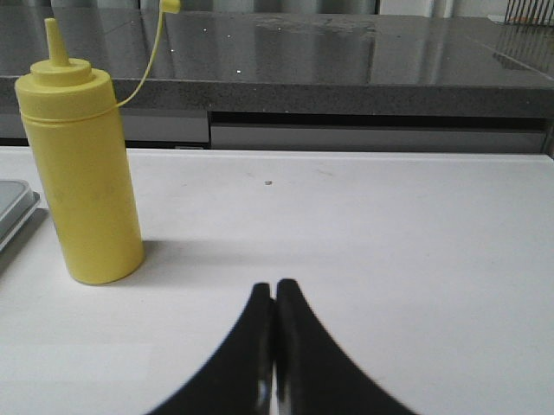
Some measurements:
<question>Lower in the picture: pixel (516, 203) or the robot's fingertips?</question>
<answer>the robot's fingertips</answer>
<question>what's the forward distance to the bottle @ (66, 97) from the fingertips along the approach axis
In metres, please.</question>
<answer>0.177 m</answer>
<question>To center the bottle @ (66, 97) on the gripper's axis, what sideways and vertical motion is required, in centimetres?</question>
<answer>13.6 cm left, 3.5 cm up</answer>
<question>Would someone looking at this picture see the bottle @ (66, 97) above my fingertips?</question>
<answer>yes</answer>
